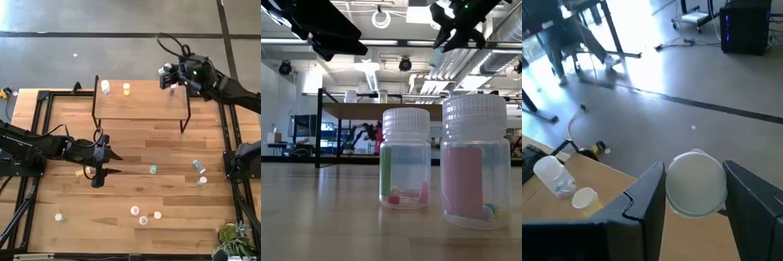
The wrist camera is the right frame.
the white-capped bottle at (696, 184) distance from fingertips: 0.6 inches
